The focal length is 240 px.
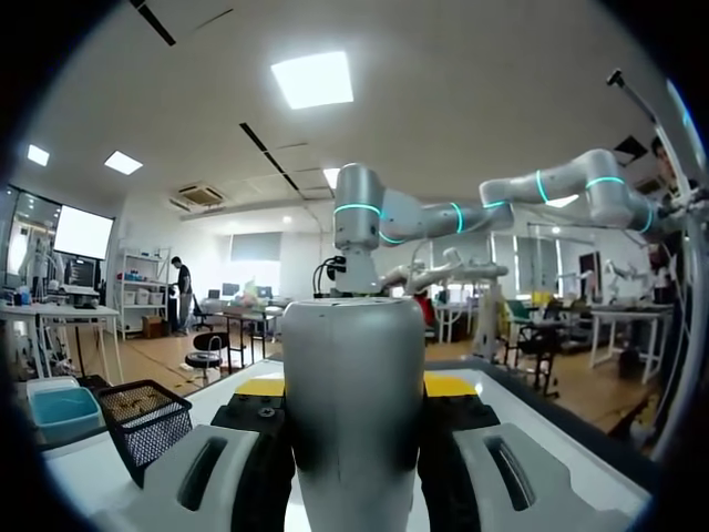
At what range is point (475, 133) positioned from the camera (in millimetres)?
1976

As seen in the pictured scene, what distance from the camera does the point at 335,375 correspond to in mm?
66

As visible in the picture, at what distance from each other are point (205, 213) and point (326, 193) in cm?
271.2

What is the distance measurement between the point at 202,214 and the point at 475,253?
227.19 inches

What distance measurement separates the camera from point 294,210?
4176 mm

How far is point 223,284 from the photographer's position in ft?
15.64

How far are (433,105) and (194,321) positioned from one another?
5.62 metres

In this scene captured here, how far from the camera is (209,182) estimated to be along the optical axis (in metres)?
2.96

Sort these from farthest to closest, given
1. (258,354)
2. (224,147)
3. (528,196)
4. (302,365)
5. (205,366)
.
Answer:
(258,354) → (224,147) → (205,366) → (528,196) → (302,365)

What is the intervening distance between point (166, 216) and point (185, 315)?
6.988ft

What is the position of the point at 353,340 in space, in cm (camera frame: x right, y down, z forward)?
(-0.2, 2.0, 6.7)

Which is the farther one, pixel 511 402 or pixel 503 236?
pixel 503 236

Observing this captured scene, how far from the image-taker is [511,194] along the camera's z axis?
55.7 centimetres

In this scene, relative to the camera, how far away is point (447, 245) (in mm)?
4513

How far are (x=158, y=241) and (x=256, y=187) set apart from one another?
8.239 feet

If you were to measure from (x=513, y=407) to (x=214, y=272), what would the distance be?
6.07 m

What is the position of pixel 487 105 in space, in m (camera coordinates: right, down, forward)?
(1.189, -1.564, 1.514)

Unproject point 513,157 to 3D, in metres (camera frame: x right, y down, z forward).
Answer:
(1.944, -1.473, 2.234)

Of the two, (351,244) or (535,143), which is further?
(535,143)

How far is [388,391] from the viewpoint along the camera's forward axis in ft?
0.22

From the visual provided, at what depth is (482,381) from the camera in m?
0.45

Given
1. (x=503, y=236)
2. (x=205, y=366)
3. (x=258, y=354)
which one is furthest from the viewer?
(x=503, y=236)

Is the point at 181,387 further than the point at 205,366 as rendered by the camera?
Yes
